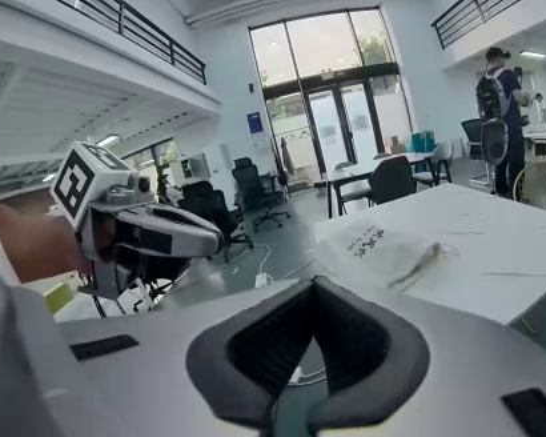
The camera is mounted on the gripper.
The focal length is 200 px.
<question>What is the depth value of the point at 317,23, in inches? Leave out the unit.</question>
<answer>138.4</answer>
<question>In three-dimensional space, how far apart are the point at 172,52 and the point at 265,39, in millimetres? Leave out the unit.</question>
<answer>2452</answer>
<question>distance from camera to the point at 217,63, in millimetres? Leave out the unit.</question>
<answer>4016</answer>
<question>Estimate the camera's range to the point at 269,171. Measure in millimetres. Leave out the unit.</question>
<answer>4618</answer>
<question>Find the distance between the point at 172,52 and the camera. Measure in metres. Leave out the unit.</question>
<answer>2.810</answer>
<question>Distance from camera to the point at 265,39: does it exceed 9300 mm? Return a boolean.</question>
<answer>False</answer>
